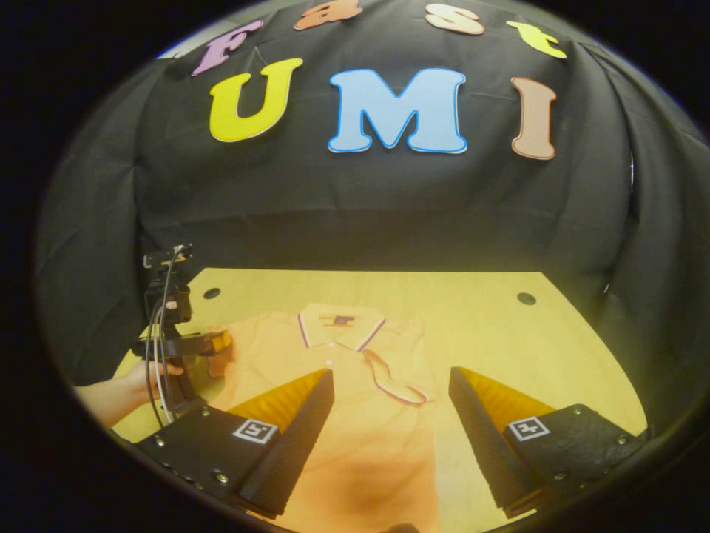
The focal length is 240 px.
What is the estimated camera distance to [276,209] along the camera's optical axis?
645 millimetres

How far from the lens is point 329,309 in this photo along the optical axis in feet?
1.40

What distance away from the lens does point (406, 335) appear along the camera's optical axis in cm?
34.5

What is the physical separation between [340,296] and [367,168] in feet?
1.21

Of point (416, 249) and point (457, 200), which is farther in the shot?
point (416, 249)

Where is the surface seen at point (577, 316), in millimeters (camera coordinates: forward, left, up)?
(314, -451, -116)

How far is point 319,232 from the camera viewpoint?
662 mm

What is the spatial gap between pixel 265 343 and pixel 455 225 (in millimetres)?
552

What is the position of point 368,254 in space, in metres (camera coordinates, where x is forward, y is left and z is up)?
(0.673, -0.038, 0.039)

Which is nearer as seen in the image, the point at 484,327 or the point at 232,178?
the point at 484,327

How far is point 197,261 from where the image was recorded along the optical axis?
70.8 cm

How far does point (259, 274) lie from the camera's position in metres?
0.56

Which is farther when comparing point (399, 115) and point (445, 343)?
point (399, 115)

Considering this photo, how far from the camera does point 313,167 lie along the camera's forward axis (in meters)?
0.58

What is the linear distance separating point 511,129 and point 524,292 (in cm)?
48.5

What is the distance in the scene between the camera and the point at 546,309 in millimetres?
357

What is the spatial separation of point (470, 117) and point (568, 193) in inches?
14.99
